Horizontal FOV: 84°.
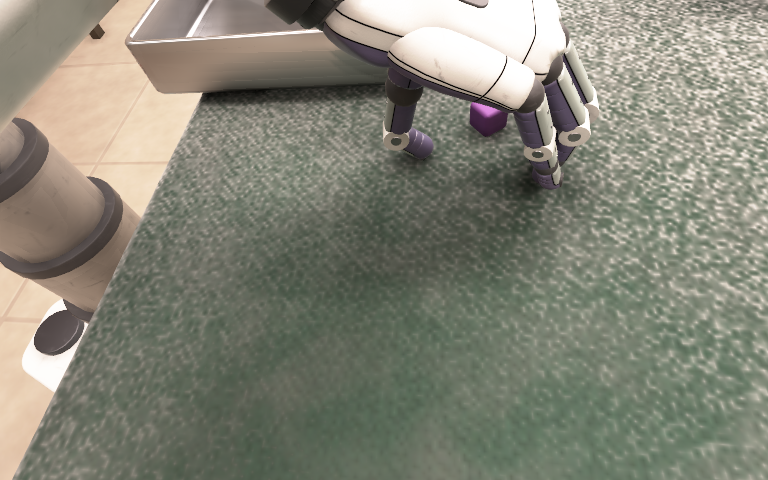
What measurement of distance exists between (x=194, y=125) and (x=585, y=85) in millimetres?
286

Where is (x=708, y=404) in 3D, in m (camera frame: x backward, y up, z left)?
(-0.192, -0.074, -0.146)

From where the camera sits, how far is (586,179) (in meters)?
0.268

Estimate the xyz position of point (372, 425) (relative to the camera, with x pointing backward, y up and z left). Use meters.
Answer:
(-0.205, -0.089, 0.006)

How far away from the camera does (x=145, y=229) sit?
0.291 m

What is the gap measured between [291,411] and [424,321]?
3.21 inches

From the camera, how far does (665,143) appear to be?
275 mm

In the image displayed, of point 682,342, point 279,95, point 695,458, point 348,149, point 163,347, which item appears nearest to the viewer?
point 695,458

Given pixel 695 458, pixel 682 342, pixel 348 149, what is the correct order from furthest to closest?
pixel 348 149 → pixel 682 342 → pixel 695 458

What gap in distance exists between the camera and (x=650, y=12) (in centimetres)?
35.1

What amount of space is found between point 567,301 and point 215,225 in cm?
22.2

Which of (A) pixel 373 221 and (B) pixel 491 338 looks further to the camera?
(A) pixel 373 221

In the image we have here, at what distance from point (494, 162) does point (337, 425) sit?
7.39 inches

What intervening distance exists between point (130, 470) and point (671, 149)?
35.6 centimetres

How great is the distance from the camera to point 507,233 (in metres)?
0.254

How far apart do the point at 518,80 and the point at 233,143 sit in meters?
0.228

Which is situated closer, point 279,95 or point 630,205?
point 630,205

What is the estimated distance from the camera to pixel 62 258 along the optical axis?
0.482 m

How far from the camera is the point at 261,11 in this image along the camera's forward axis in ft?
1.380

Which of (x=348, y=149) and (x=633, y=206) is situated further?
(x=348, y=149)

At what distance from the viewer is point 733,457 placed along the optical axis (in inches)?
7.10

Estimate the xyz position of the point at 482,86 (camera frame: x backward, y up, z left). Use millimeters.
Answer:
(-177, 64, -41)

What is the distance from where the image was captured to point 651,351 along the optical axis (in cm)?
20.7
